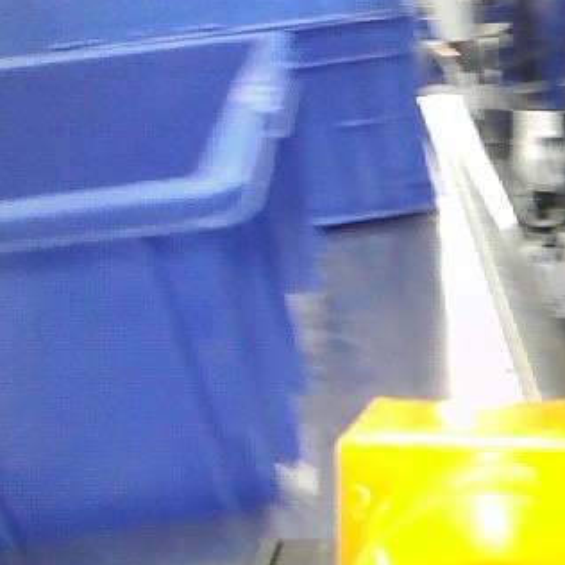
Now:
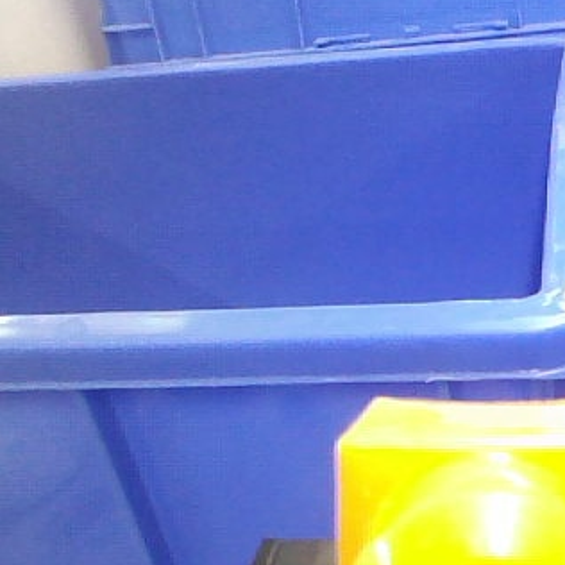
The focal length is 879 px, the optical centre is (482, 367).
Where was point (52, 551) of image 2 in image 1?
out of view
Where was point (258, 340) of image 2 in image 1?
[8, 219]
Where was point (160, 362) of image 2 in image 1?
out of view
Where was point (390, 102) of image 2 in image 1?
[123, 93]
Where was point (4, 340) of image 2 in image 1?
out of view
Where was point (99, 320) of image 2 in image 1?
out of view
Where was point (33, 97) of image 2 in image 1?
out of view
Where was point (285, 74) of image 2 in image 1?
[26, 74]
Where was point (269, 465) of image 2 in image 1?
[29, 319]
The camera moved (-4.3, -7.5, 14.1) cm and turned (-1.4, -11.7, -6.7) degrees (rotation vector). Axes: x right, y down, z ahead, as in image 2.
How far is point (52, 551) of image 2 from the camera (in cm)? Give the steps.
Match in image 1: out of view, so can't triangulate
Estimated depth ~ 28.3 cm
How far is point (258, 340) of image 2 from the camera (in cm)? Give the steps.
Match in image 1: (8, 219)
Lens distortion: small
Corrected for the turn = (8, 219) rotated by (1.4, 11.7, 6.7) degrees = (237, 169)
Disparity in y = 169 - 340 = -171 px
Pixels from centre = 169 - 367 = -198 px
Depth = (focal length * move down - pixels from centre * move ahead) / disparity = (879 * (-7.5) - (-198) * 14.1) / (-171) = (-6592.5 - (-2791.8)) / (-171) = -3800.7 / (-171) = 22.2 cm
